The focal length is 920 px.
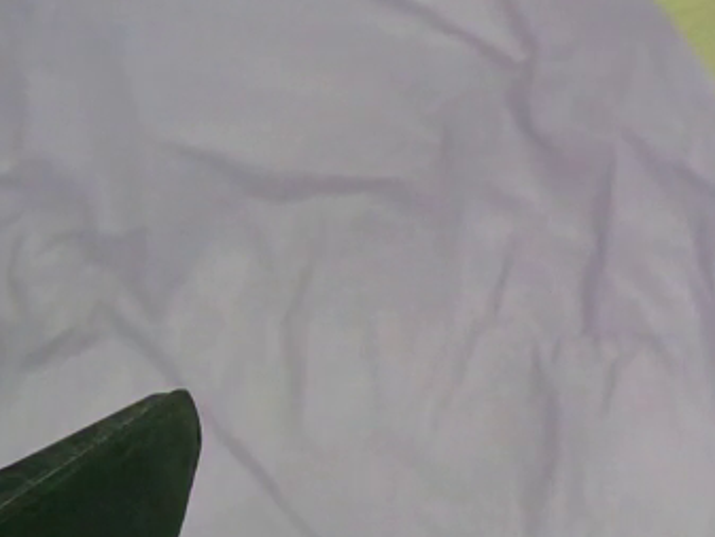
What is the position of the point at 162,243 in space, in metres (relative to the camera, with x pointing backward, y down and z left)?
(-0.345, -0.009, 0.068)

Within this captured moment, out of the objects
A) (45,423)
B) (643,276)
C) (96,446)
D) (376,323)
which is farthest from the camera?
(643,276)

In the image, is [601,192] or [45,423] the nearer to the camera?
[45,423]

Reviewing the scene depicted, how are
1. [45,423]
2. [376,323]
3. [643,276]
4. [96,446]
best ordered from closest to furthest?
[96,446] → [45,423] → [376,323] → [643,276]

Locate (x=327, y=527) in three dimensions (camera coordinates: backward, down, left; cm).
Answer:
(-33.9, 9.4, 0.9)

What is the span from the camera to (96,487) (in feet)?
0.388

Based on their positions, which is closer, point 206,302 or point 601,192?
point 206,302

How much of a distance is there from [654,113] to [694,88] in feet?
0.088

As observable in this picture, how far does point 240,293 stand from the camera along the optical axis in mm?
347

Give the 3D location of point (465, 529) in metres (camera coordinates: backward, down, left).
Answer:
(-0.348, 0.100, -0.042)

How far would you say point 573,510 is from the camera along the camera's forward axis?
35.8 cm

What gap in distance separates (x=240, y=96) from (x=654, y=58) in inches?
7.36

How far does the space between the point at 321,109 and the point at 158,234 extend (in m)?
0.079

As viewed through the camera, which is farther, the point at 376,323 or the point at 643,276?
the point at 643,276

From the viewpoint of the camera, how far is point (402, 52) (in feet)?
1.239

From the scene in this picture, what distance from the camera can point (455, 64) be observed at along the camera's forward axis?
382mm

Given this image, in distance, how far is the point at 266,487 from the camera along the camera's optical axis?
0.337 metres

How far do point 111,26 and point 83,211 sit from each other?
0.070 m

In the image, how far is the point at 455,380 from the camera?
14.10 inches

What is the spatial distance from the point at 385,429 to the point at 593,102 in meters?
0.168

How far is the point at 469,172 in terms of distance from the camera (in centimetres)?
37.5

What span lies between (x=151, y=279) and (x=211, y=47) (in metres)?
0.091

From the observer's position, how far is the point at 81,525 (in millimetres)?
114
